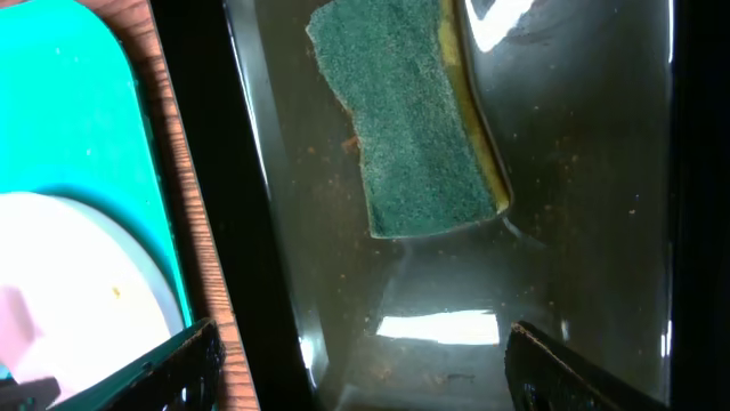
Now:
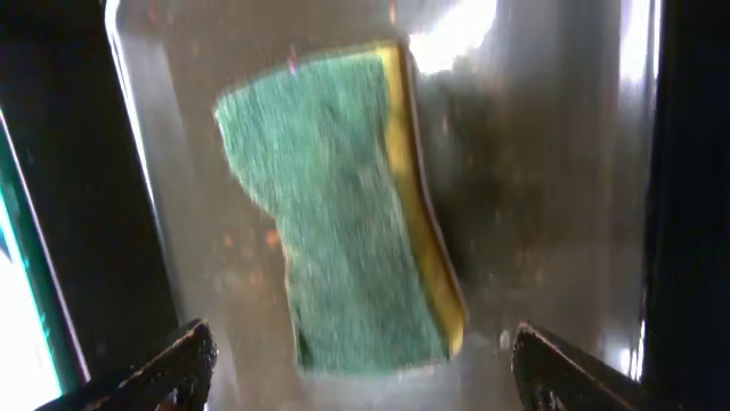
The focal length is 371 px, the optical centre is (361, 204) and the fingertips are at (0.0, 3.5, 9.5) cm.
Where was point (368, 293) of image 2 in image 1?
[429, 160]
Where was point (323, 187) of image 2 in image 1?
[391, 74]
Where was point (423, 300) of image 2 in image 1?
[473, 166]
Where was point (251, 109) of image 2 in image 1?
[335, 18]
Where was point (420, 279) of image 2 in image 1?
[470, 149]
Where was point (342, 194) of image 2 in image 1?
[406, 79]
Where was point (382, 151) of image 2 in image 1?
[436, 42]
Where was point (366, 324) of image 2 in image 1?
[427, 188]
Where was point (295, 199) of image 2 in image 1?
[369, 89]
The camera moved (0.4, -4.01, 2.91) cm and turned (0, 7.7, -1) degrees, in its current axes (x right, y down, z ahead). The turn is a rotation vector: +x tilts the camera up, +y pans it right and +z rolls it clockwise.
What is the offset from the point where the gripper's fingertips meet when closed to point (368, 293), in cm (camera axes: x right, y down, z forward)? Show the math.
In image 1: (429, 160)
Lens distortion: small
Corrected for the turn = (429, 160) rotated by (0, -7.7, 1) degrees = (379, 161)
Parallax in y = 161 - 293 = -132 px
Pixels from centre = 161 - 204 = -43 px
Depth = (focal length · move down - pixels from centre · move ahead) / parallax = (371 · (-4.01) - (-43) · 2.91) / (-132) = (-1487.71 - (-125.13)) / (-132) = -1362.58 / (-132) = 10.3 cm
Right of the camera = (x - centre x) · depth / focal length = (368 - 361) · 10.3 / 371 = 0.2 cm
Down from the camera = (y - centre y) · depth / focal length = (293 - 204) · 10.3 / 371 = 2.5 cm
From the fingertips = (right, down, depth) - fingertips = (0.2, 2.5, 10.3) - (0.0, 3.5, 9.5) = (0.2, -1.0, 0.8) cm
Would the fingertips close on that exact spot? maybe
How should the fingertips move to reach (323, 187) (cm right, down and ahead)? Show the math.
In image 1: (391, 74)
Lens distortion: small
Corrected for the turn = (391, 74) rotated by (0, -7.7, 1) degrees = (343, 74)
Parallax in y = 74 - 187 = -113 px
Pixels from centre = 74 - 204 = -130 px
Depth = (focal length · move down - pixels from centre · move ahead) / parallax = (371 · (-4.01) - (-130) · 2.91) / (-113) = (-1487.71 - (-378.3)) / (-113) = -1109.41 / (-113) = 9.8 cm
Right of the camera = (x - centre x) · depth / focal length = (323 - 361) · 9.8 / 371 = -1.0 cm
Down from the camera = (y - centre y) · depth / focal length = (187 - 204) · 9.8 / 371 = -0.4 cm
From the fingertips = (right, down, depth) - fingertips = (-1.0, -0.4, 9.8) - (0.0, 3.5, 9.5) = (-1.0, -3.9, 0.3) cm
Would the fingertips close on that exact spot? no
